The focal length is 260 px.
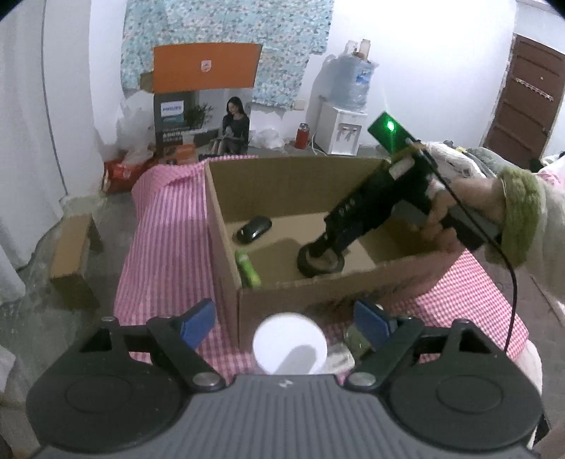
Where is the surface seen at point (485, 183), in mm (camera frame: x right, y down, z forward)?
(211, -58, 208)

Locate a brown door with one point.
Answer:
(522, 102)

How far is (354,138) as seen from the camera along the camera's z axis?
1734mm

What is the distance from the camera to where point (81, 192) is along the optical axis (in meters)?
1.140

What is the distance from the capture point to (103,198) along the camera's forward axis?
1.142m

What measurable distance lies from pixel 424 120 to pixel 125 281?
2.463 metres

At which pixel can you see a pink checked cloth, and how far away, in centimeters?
(165,226), 38.7 centimeters

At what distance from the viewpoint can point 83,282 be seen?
0.647m

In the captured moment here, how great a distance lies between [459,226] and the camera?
0.227 meters

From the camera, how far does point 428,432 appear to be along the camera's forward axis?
3.7cm

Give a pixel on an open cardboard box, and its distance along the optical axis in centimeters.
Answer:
(292, 176), 40.1 centimeters

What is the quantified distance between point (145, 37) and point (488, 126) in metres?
3.321

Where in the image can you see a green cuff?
(519, 215)

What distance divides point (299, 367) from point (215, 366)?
126 millimetres

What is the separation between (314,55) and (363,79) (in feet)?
1.217

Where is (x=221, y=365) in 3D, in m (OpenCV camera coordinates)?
(-0.063, 0.132, 0.247)

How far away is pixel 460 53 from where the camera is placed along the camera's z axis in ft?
4.858

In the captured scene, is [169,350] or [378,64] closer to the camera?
[169,350]

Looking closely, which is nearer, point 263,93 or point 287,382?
point 287,382

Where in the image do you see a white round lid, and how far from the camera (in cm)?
(290, 344), 17.3 cm

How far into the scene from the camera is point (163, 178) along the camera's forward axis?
46.3 cm

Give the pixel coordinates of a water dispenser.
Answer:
[340,127]

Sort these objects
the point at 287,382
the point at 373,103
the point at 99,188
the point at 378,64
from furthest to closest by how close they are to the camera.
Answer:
the point at 373,103, the point at 378,64, the point at 99,188, the point at 287,382
